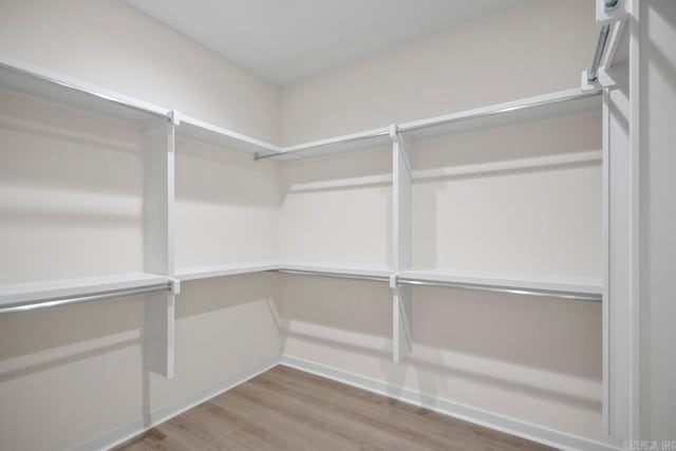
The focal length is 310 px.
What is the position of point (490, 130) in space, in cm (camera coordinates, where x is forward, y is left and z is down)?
(186, -92, -58)

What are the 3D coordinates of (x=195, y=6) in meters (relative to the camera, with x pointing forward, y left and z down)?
(1.79, 0.83, -1.28)

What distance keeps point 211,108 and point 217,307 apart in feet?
4.75

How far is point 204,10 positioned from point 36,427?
2.33 m

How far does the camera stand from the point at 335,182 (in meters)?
2.46

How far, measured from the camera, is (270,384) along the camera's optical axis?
2.33 metres

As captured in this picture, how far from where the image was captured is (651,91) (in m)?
0.69

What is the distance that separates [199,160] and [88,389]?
4.76 ft

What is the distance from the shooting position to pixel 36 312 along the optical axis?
1440mm

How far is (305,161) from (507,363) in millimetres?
2029

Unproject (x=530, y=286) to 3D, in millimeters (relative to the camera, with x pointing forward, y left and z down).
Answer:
(1424, -895, 284)

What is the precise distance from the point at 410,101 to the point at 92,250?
6.95 feet

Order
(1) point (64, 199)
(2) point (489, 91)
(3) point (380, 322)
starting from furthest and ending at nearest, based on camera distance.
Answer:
(3) point (380, 322) → (2) point (489, 91) → (1) point (64, 199)

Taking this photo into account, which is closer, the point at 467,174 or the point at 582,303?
the point at 582,303

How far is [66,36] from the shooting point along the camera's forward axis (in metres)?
1.54

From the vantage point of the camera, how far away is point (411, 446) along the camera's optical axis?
1663 mm

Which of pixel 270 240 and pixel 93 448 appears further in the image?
pixel 270 240

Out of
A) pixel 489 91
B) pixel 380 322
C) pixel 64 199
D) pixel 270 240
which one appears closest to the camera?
pixel 64 199

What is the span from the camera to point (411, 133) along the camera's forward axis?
1.94m

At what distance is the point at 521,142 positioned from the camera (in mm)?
1768

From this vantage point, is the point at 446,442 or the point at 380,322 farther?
the point at 380,322

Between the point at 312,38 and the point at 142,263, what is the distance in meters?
1.82

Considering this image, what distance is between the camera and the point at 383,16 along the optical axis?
1.89 metres
